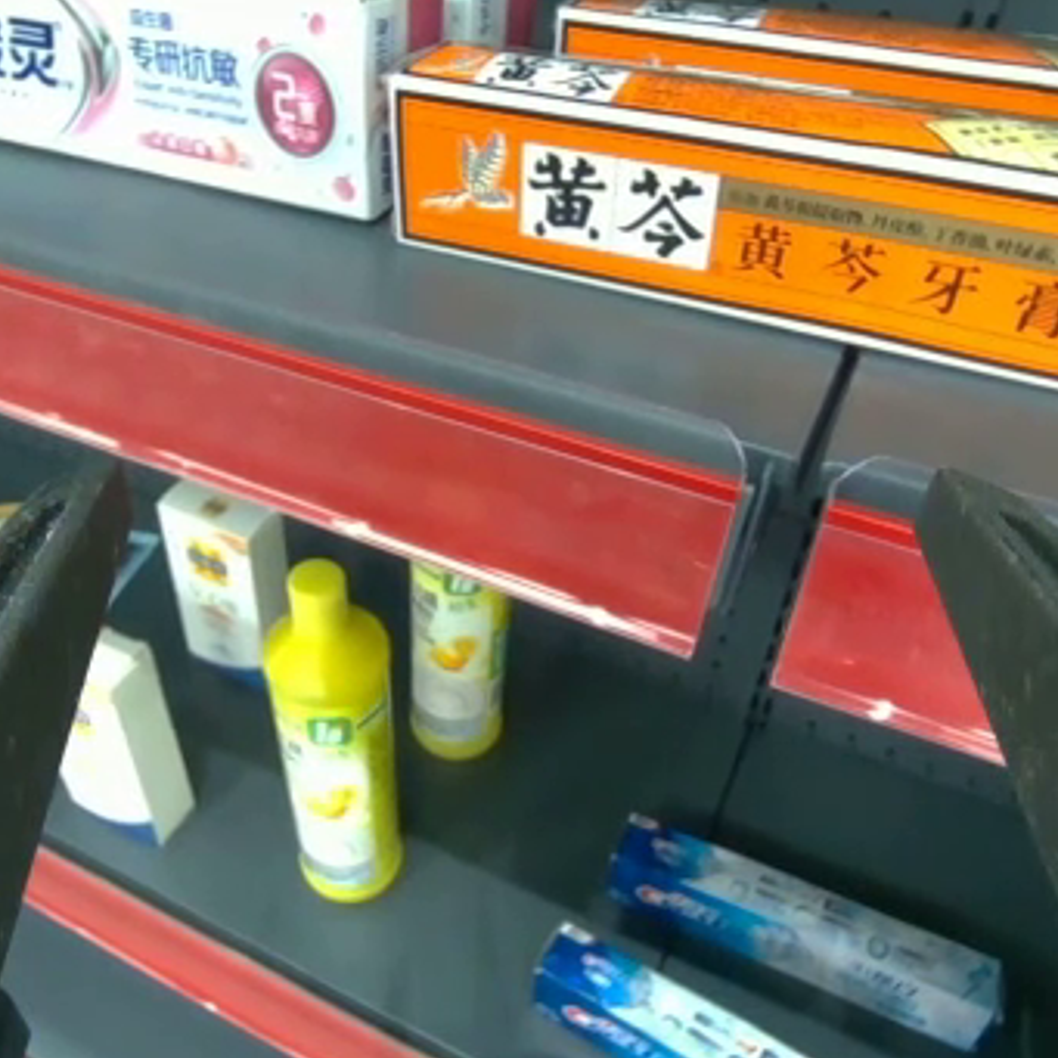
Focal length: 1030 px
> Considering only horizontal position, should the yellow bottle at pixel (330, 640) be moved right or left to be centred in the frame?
Right
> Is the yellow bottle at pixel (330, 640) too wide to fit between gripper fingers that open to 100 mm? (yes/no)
No
